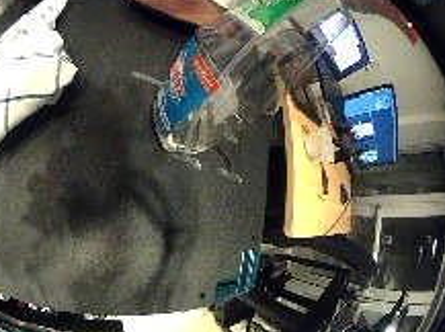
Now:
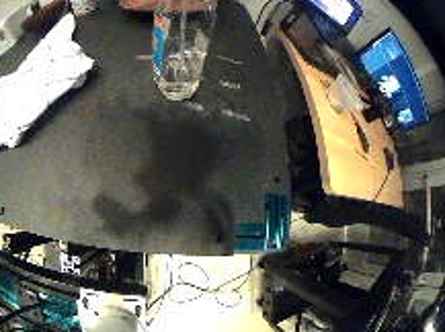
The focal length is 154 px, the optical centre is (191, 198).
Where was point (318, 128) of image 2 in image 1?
[291, 175]
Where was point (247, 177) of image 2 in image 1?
[230, 239]
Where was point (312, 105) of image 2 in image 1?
[290, 152]
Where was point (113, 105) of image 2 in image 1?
[97, 145]
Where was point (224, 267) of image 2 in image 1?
hidden
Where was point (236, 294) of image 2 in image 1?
hidden
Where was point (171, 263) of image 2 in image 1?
hidden
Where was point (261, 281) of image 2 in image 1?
hidden
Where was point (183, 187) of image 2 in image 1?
[174, 254]
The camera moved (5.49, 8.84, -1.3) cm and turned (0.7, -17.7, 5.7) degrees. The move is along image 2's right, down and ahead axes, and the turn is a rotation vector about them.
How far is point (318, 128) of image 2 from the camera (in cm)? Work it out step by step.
In image 1: (291, 175)
Lens distortion: too large to triangulate
Depth: about 29.0 cm
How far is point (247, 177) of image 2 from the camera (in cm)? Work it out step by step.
In image 1: (230, 239)
Lens distortion: small
With the camera's turn undone = (230, 239) rotated by (-0.7, 17.7, -5.7) degrees = (292, 240)
Disparity in y = 240 - 177 = 63 px
Pixels from centre = 240 - 198 = 42 px
Depth = (focal length * move down - pixels from centre * move ahead) / disparity = (154 * 8.84 - 42 * (-1.3)) / 63 = (1361.36 - (-54.6)) / 63 = 1415.96 / 63 = 22.5 cm
